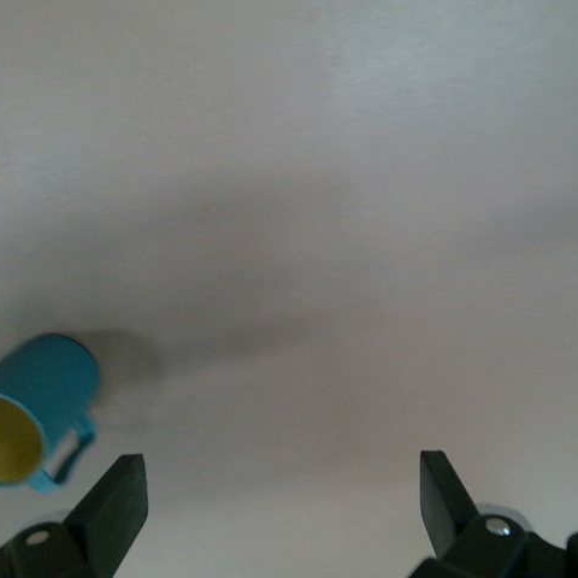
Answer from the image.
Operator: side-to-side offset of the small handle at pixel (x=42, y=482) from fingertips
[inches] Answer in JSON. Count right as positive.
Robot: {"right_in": -8.0}
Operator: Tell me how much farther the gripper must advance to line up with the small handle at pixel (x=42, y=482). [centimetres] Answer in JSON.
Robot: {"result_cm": 19.1}
